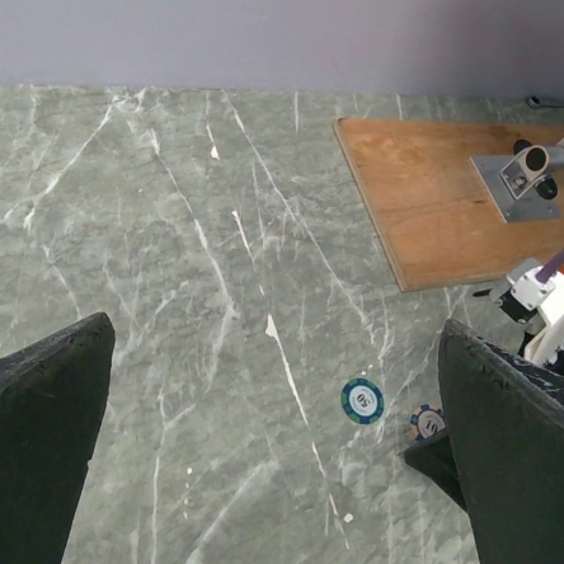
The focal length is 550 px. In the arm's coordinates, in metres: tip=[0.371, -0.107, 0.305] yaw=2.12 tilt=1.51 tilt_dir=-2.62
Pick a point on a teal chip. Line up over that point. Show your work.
Teal chip: at (360, 395)
Spot straight below the gripper: (142, 518)
Offset right in the image ~ 0.166 m
Offset up in the image ~ 0.109 m
Image right, in the arm's axes = (cos(yaw), sin(yaw)) = (cos(2.12), sin(2.12)) = (-0.522, 0.853)
Image up, in the arm's axes = (-sin(yaw), cos(yaw)) = (-0.853, -0.522)
Move = offset right * image right + offset up * image up = 0.166 * (-0.522, 0.853) + 0.109 * (-0.853, -0.522) = (-0.180, 0.085) m
Goal = tip + move = (0.371, -0.107) + (-0.180, 0.085) = (0.191, -0.022) m
Length of the move = sqrt((-0.180)**2 + 0.085**2) = 0.199 m
Lined up already (within 0.02 m)? 0.199 >= 0.02, so no
